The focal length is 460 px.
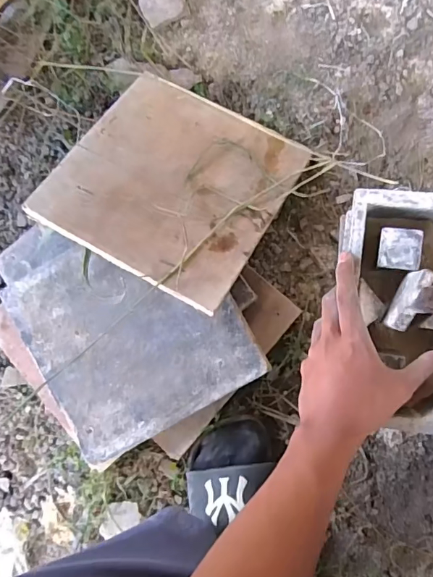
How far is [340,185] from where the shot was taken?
1.911 feet

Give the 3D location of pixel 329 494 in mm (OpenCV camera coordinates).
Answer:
(90, 164, 354)

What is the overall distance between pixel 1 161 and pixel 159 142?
25.6 cm

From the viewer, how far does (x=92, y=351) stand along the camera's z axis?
56.1 cm

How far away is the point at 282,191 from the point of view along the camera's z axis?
55.3 centimetres

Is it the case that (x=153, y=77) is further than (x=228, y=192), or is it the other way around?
(x=153, y=77)

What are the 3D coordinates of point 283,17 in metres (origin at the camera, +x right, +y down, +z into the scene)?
(0.087, -0.344, 0.603)

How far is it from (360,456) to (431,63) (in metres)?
0.495

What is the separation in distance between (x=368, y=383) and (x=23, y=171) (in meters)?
0.541

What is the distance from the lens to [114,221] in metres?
0.517

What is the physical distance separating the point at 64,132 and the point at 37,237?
15.7cm

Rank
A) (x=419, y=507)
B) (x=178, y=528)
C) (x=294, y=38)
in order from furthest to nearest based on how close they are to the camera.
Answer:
(x=294, y=38)
(x=419, y=507)
(x=178, y=528)

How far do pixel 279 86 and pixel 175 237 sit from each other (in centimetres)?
25.7

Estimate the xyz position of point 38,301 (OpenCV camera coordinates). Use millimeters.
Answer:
(-214, 17, 575)

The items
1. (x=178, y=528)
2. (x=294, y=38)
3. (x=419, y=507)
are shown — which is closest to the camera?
(x=178, y=528)

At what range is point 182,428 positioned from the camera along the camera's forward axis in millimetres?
575

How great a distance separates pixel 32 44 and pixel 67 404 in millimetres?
473

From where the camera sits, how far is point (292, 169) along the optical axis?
0.560 metres

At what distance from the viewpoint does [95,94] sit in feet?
2.134

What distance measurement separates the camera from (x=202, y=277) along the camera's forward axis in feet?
1.635

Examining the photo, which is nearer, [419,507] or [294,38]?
[419,507]

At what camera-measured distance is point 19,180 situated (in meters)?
0.671
